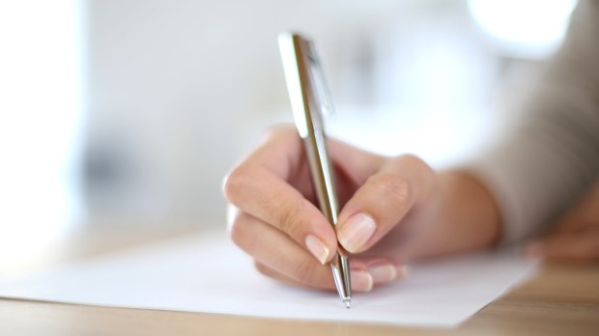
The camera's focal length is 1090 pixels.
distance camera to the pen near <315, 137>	50.7 cm
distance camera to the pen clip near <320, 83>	53.3 cm
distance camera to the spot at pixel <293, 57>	51.9 cm
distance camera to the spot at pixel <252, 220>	50.3 cm
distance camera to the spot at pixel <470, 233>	65.2 cm
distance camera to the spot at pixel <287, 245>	48.9 cm
